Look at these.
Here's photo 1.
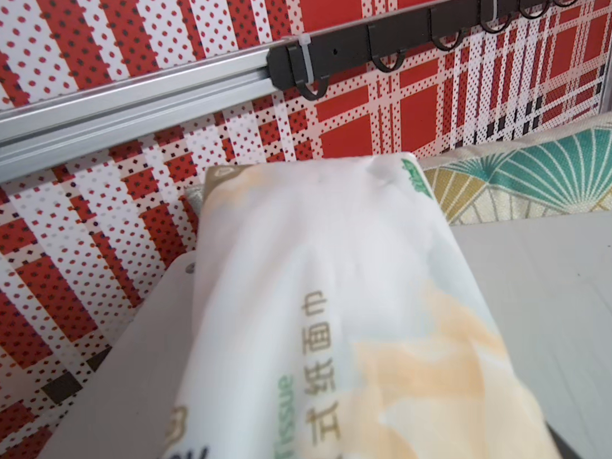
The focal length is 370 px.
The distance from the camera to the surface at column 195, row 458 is 7.1 cm.
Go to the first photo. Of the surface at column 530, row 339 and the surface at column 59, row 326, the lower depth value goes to the surface at column 530, row 339.
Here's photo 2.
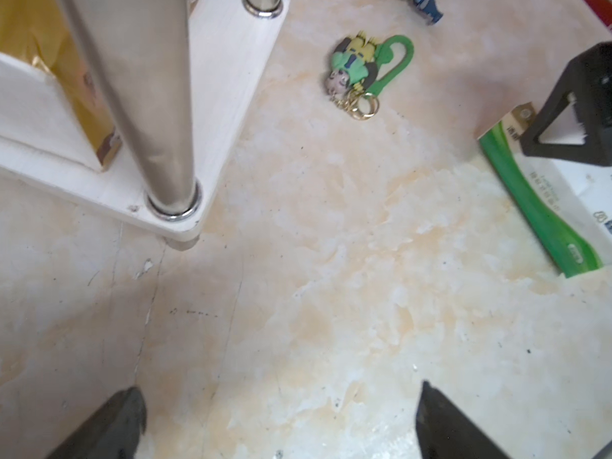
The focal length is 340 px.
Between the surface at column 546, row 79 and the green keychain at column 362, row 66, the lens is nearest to the green keychain at column 362, row 66.
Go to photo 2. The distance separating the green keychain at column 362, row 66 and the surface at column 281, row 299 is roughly 20.9 cm.
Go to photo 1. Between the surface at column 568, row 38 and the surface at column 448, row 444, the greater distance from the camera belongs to the surface at column 568, row 38.
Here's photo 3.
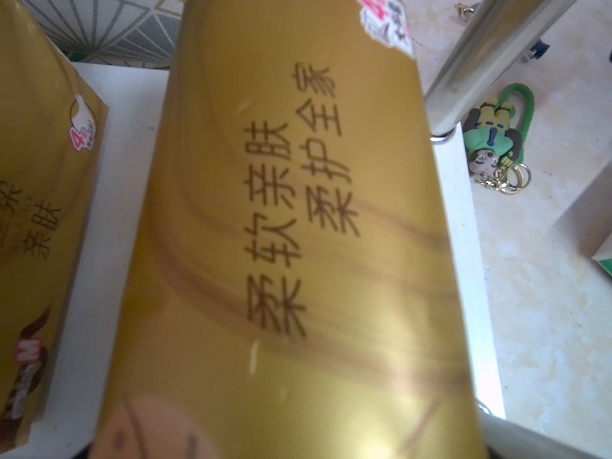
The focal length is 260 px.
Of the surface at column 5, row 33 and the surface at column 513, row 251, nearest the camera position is the surface at column 5, row 33.
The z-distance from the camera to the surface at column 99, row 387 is 10.8 cm.
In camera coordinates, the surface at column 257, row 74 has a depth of 6.0 cm.
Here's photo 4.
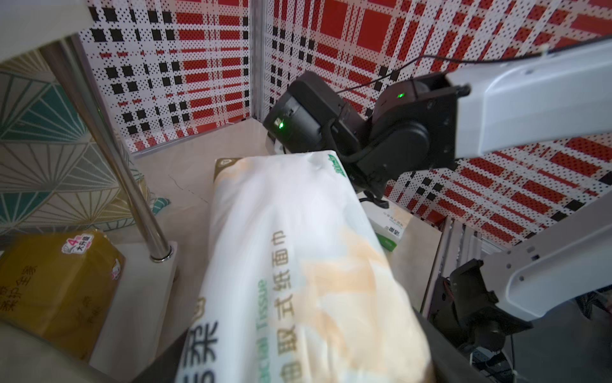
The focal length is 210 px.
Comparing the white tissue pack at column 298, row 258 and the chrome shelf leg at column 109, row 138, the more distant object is the chrome shelf leg.
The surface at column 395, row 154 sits 17.3 cm from the camera.
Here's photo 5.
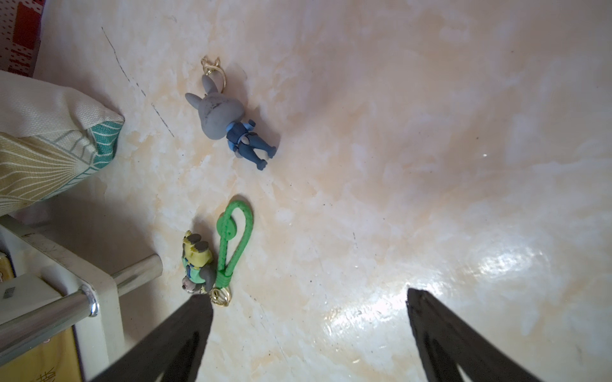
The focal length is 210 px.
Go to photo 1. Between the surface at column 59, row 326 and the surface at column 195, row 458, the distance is 29.1 cm.
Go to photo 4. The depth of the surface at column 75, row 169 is 28.9 cm.
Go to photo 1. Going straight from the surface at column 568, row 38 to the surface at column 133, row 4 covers 65.9 cm.
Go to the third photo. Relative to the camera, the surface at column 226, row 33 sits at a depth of 6.2 cm.
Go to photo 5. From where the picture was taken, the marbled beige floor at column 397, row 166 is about 13.6 cm away.
